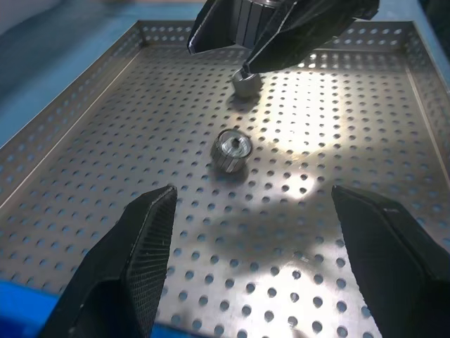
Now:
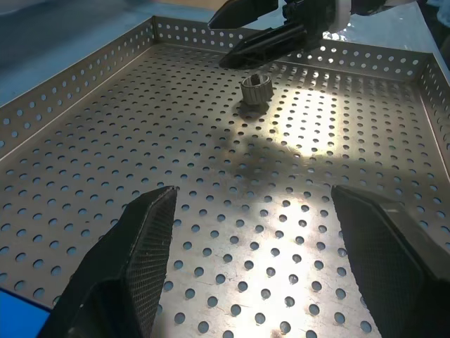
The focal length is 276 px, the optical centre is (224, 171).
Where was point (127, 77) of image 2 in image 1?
[123, 86]
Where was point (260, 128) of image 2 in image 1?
[254, 119]
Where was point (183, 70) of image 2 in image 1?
[174, 71]
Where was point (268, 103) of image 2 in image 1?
[260, 93]
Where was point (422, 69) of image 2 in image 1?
[405, 37]
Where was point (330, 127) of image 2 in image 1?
[321, 108]
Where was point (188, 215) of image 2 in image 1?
[197, 210]
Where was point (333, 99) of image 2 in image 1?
[321, 80]
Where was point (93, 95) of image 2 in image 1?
[93, 108]
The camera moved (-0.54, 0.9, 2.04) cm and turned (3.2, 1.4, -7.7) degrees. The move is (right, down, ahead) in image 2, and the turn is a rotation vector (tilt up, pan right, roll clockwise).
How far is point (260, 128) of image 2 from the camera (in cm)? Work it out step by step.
In image 1: (254, 119)
Lens distortion: small
With the camera's turn undone = (254, 119) rotated by (-3.2, -1.4, 7.7) degrees = (253, 139)
Parallax in y = 139 - 128 = 11 px
Pixels from centre = 139 - 171 = -32 px
Depth = (focal length * move down - pixels from centre * move ahead) / parallax = (276 * 0.9 - (-32) * 2.04) / 11 = (248.4 - (-65.28)) / 11 = 313.68 / 11 = 28.5 cm
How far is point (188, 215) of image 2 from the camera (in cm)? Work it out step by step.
In image 1: (197, 210)
Lens distortion: small
With the camera's turn undone = (197, 210) rotated by (-3.2, -1.4, 7.7) degrees = (184, 221)
Parallax in y = 221 - 215 = 6 px, too small to triangulate
Depth by eye: about 20.9 cm
